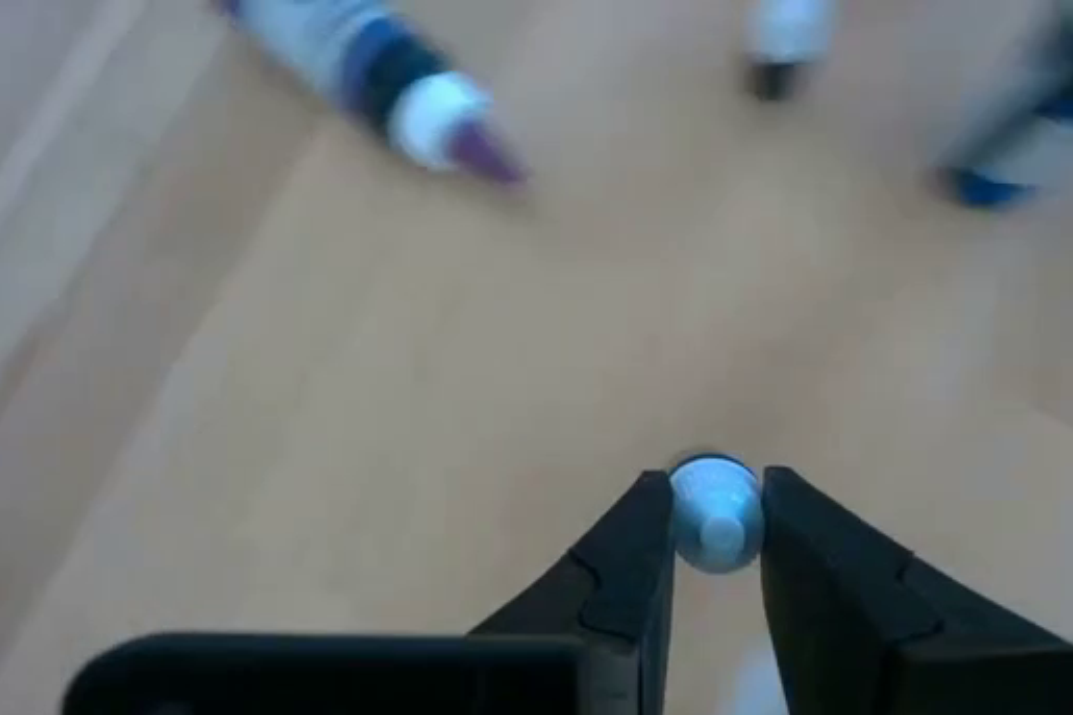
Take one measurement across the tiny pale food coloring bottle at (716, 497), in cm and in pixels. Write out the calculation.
True size: about 1.9 cm
Edge pixels: (713, 454), (722, 573)
Size in the image = sqrt((722 - 713)^2 + (573 - 454)^2) = 119 px
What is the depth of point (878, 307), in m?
0.225
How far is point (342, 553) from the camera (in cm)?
22.0
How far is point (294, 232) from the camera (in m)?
0.232
